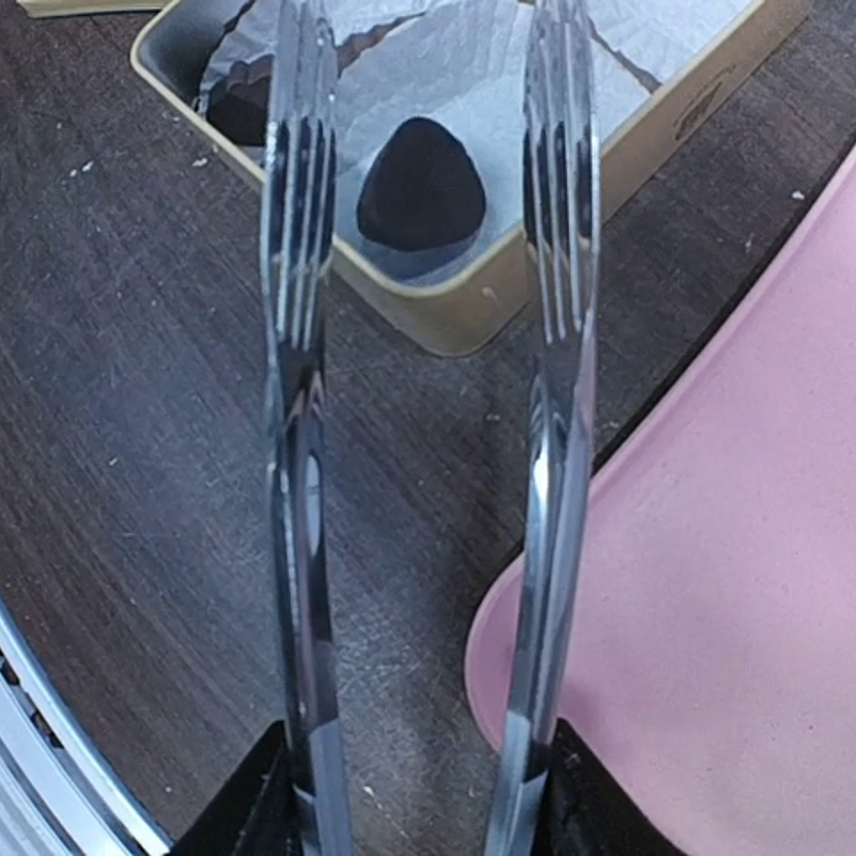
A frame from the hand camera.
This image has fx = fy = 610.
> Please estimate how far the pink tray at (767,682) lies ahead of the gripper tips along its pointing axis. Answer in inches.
Around 1.1in to go.
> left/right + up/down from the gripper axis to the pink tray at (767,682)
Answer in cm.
Shift 9.0cm to the right and 2.4cm down.
